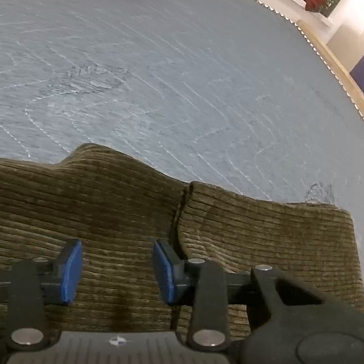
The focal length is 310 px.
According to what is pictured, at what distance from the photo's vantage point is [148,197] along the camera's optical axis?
0.268 m

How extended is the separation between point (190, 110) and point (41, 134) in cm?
22.5

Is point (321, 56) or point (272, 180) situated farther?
point (321, 56)

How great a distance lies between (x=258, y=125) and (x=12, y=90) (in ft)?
1.270

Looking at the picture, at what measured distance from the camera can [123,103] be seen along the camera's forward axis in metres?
0.382

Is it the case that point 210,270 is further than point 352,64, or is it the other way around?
point 352,64

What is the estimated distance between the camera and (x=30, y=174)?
228mm

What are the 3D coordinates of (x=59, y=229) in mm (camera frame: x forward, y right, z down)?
(226, -95, 38)

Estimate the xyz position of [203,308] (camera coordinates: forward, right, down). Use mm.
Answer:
(78, 7, 34)

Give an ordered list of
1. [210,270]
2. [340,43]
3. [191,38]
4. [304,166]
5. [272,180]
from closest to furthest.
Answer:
[210,270], [272,180], [304,166], [191,38], [340,43]

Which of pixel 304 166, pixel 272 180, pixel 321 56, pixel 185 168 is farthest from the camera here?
pixel 321 56

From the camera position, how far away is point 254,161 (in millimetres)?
448

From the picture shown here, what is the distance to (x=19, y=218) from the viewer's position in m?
0.214

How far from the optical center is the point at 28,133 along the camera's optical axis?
28.6 centimetres

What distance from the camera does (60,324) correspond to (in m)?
0.189

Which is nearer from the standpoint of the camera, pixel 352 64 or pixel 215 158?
pixel 215 158

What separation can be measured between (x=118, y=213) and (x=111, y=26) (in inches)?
15.18

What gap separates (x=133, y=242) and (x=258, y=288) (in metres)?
0.177

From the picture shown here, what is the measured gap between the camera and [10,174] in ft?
0.733

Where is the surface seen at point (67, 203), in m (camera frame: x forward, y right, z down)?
(0.235, -0.091, 0.018)

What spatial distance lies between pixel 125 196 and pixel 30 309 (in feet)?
0.640

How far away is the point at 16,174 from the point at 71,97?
0.153m

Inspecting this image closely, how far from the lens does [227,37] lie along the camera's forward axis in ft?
2.300
